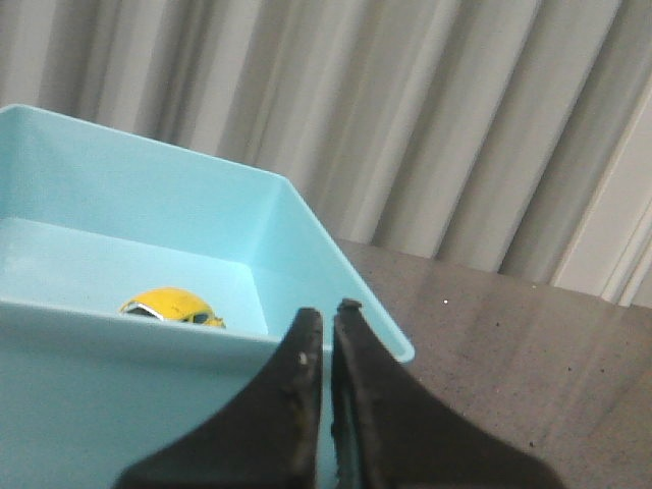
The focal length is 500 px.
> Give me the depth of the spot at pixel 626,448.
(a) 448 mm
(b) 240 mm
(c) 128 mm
(a)
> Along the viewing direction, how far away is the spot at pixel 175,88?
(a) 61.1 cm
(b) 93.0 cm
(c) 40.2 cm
(a)
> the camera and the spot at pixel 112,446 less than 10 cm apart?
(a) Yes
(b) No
(b)
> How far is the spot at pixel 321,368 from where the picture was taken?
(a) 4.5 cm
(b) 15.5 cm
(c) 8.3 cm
(c)
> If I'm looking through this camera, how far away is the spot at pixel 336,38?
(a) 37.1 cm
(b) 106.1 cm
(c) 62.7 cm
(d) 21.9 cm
(c)
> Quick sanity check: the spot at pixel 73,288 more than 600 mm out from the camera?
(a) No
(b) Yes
(a)
